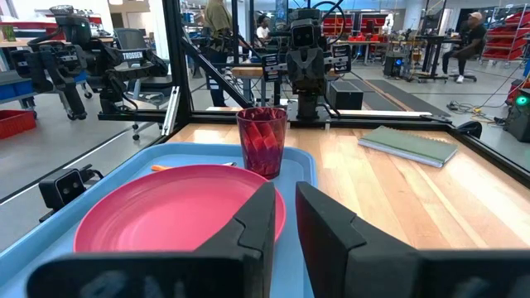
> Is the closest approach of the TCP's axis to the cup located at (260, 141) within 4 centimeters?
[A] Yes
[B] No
B
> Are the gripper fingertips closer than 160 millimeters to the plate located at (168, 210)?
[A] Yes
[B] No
B
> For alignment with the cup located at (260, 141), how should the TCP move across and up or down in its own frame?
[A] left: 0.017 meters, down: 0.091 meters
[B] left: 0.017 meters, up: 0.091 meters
A
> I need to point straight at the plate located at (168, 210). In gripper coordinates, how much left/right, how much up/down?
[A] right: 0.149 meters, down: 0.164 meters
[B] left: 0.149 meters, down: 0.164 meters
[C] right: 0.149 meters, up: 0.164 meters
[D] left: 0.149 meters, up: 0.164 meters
B
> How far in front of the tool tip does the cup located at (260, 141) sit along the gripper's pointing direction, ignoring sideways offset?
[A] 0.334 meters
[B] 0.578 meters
A
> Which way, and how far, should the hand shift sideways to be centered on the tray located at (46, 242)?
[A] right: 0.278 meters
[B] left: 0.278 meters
B
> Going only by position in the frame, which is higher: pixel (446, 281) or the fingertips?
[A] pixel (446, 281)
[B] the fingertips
B
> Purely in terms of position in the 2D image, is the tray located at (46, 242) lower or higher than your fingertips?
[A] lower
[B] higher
A
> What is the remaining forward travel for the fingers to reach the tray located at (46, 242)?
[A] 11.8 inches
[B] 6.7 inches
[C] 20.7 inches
B
